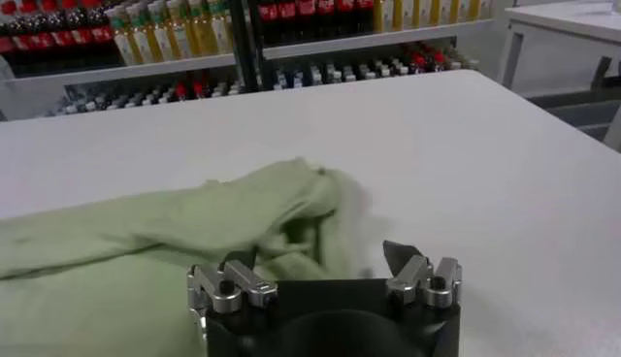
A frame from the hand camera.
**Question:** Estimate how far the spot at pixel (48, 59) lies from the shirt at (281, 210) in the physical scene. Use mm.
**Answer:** 1437 millimetres

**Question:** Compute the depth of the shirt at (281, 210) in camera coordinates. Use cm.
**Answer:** 27.1 centimetres

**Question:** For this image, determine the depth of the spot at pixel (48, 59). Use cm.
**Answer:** 120.5 centimetres

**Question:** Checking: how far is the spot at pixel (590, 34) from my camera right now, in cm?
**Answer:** 77.3 centimetres

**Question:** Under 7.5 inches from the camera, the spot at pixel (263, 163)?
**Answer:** nope

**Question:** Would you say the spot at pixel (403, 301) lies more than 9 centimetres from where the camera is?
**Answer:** yep

